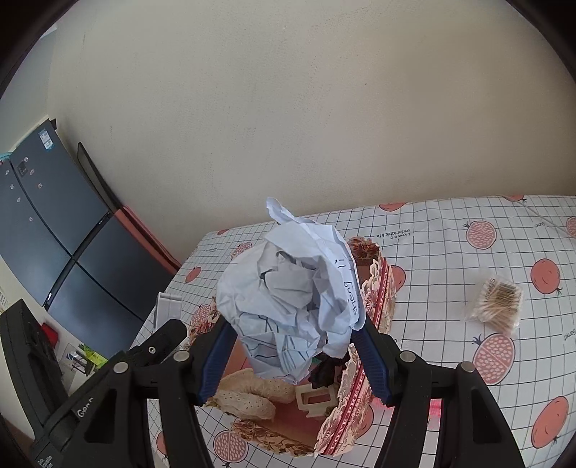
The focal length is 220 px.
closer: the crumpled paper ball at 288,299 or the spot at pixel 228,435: The crumpled paper ball at 288,299.
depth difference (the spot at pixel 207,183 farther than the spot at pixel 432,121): 42 cm.
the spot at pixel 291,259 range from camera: 10 cm.
